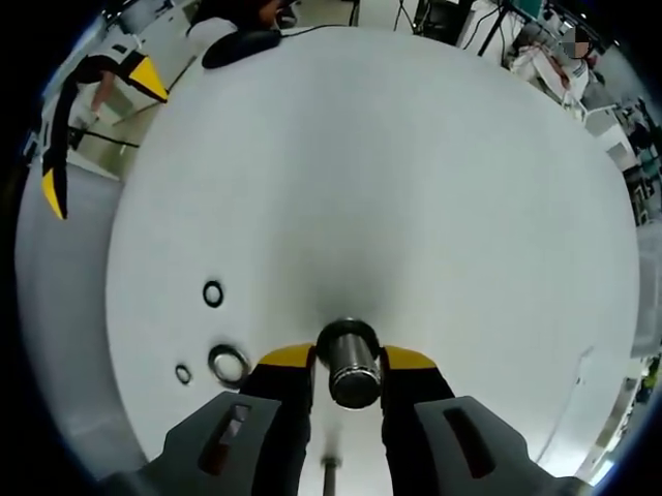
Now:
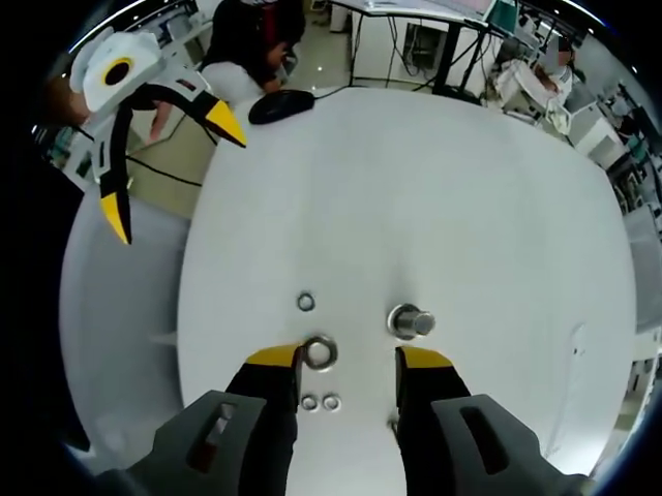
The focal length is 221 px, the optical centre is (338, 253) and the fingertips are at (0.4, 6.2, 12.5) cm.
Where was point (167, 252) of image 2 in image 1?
[101, 222]
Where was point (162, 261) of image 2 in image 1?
[99, 233]
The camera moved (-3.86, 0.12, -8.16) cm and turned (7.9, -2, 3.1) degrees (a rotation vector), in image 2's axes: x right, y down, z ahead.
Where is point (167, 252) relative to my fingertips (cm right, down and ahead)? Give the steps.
In image 1: (101, 222)
Lens distortion: too large to triangulate
Depth by eye ≈ 22.9 cm
Right of the camera ≈ -22.9 cm
Down from the camera ≈ -0.1 cm
From the fingertips = (right, down, depth) - fingertips = (-22.9, -0.1, 22.9) - (0.4, 6.2, 12.5) = (-23.3, -6.3, 10.4) cm
Between the fingers? no
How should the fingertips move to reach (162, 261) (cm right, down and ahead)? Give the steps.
In image 1: (99, 233)
Lens distortion: too large to triangulate
Depth by eye ≈ 22.5 cm
Right of the camera ≈ -23.4 cm
Down from the camera ≈ 1.2 cm
From the fingertips = (right, down, depth) - fingertips = (-23.4, 1.2, 22.5) - (0.4, 6.2, 12.5) = (-23.8, -5.0, 10.0) cm
Between the fingers? no
